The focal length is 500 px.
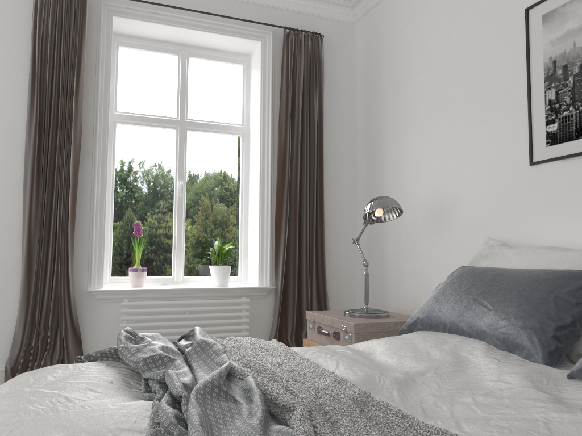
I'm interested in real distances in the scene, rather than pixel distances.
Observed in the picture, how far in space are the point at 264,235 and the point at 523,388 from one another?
2655 millimetres

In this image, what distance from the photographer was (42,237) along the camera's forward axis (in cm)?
326

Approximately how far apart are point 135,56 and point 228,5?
32.6 inches

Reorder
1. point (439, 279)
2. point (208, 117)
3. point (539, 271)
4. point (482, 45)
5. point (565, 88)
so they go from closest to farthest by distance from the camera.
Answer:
point (539, 271)
point (565, 88)
point (482, 45)
point (439, 279)
point (208, 117)

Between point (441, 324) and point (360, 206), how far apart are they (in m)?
2.13

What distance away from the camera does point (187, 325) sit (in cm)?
361

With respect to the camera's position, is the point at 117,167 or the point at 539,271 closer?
the point at 539,271

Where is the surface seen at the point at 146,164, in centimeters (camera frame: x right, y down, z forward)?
(-113, -42, 393)

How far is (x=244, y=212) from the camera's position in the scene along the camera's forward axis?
4158mm

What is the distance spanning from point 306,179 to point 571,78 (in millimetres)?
1991

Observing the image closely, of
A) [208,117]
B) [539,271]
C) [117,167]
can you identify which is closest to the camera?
[539,271]

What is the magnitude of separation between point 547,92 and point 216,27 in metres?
2.45

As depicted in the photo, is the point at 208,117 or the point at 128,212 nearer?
the point at 128,212

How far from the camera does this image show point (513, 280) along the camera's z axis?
1928 millimetres

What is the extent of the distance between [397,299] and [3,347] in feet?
8.54

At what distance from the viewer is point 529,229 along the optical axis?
251 cm

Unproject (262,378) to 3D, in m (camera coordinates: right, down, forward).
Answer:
(-0.08, 0.42, 1.32)

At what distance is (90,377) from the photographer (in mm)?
1574

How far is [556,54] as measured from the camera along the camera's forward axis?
2.39m

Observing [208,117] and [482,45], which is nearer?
[482,45]

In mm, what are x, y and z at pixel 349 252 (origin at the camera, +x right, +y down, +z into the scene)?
(482, 286, 4126)

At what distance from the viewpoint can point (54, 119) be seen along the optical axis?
3.31 meters

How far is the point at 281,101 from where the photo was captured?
12.8 feet
